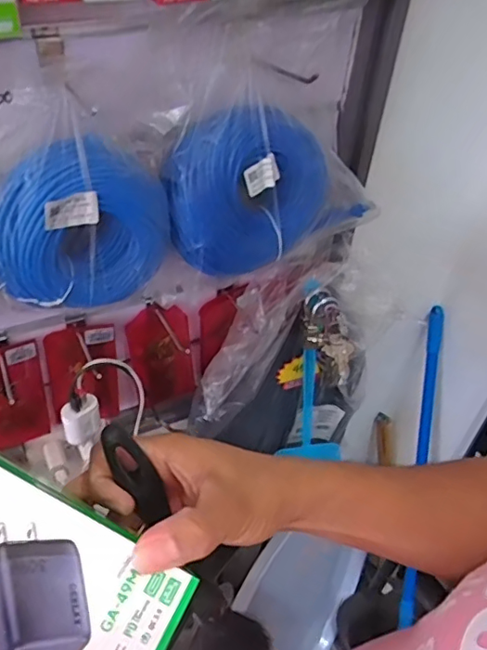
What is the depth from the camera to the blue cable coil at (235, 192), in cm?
56.5
